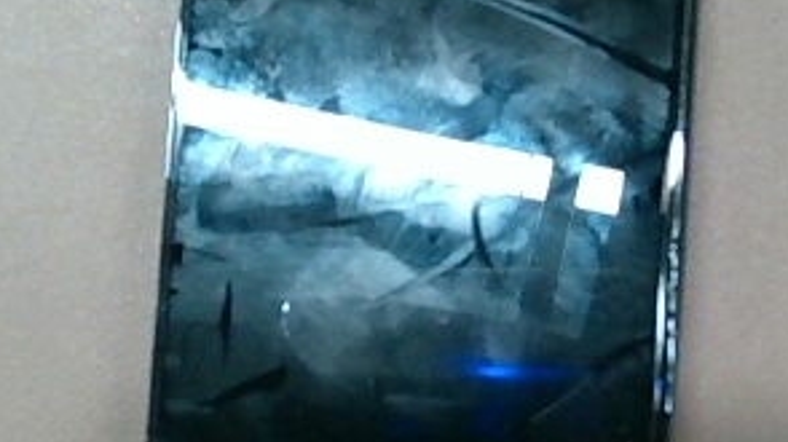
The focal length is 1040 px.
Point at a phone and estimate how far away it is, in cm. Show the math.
Position in the image: (422, 282)
Edges: (150, 407), (667, 439)
Size in pixels = √((667 - 150)² + (439 - 407)²) = 518 px
True size ≈ 7.0 cm
Depth = focal length × true size / size in pixels = 1040 × 7.0 / 518 = 14.1 cm
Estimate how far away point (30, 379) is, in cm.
15.6
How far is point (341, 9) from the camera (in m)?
0.142
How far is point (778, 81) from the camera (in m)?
0.150
